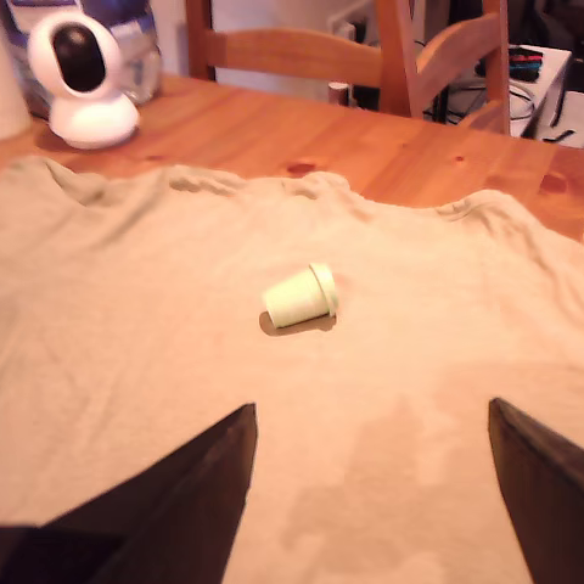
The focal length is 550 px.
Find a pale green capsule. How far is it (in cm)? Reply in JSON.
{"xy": [301, 296], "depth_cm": 33.2}
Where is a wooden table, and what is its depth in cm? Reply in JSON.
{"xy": [466, 146], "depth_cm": 54.3}
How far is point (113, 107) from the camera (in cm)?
53.6
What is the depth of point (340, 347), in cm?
32.9
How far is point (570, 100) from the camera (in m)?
2.470
